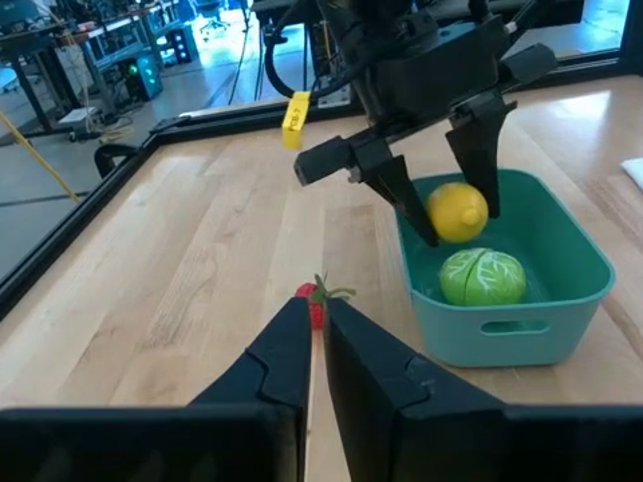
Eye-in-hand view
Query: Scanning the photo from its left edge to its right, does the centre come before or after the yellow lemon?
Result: before
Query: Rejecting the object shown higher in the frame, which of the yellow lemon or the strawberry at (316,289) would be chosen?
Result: the strawberry
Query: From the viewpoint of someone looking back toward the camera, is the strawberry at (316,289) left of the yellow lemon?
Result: no
